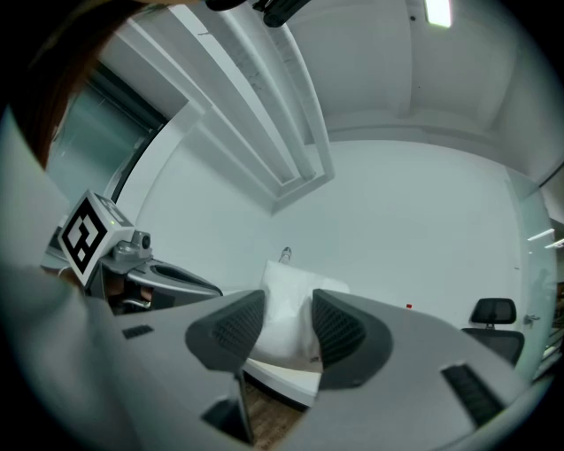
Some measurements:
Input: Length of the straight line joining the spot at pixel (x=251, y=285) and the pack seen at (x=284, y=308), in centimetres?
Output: 110.8 centimetres.
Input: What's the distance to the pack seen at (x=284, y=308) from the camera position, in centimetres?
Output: 10.9 centimetres.
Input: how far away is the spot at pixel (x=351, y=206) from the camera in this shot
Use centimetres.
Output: 94.8 centimetres.
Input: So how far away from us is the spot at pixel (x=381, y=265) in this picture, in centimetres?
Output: 72.6 centimetres.
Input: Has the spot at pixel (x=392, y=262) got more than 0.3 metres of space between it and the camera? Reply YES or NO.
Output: YES.
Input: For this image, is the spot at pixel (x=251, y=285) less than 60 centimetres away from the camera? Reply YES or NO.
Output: NO.
